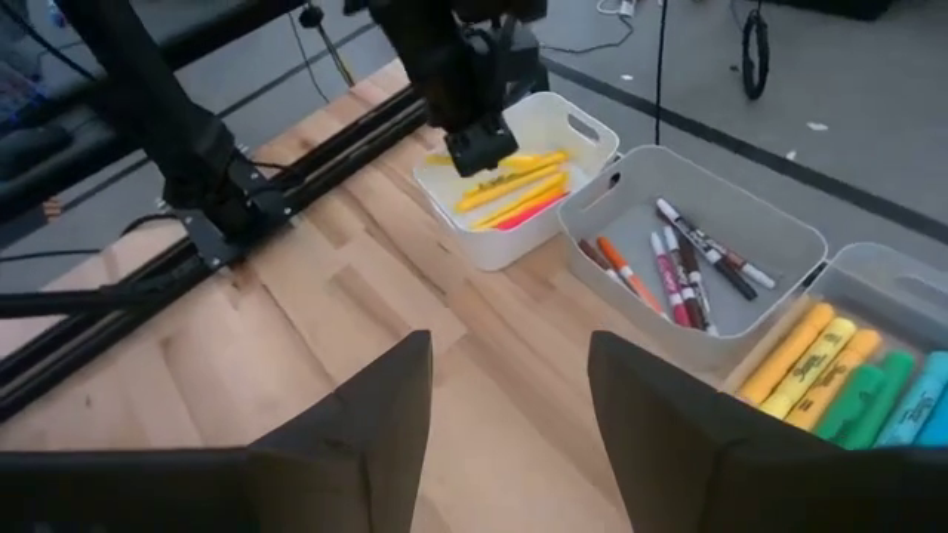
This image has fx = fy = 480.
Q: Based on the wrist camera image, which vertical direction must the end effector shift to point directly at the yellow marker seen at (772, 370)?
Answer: In the camera picture, the vertical way to aim at the yellow marker seen at (772, 370) is down.
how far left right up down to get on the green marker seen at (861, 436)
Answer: Getting the TCP in line with the green marker seen at (861, 436) takes 10.9 inches right and 7.2 inches down.
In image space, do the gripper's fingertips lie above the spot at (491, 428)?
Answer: Yes.
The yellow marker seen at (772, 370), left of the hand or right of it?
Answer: Relative to the end effector, the yellow marker seen at (772, 370) falls on the right.
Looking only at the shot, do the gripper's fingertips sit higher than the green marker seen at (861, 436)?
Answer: Yes.
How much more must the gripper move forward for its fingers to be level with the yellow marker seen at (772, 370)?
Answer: Looking down the gripper's axis, the fingertips are behind the yellow marker seen at (772, 370) by 9.6 inches.
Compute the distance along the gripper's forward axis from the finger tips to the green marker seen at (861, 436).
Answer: The forward distance from the fingertips along the gripper's axis to the green marker seen at (861, 436) is 7.5 inches.
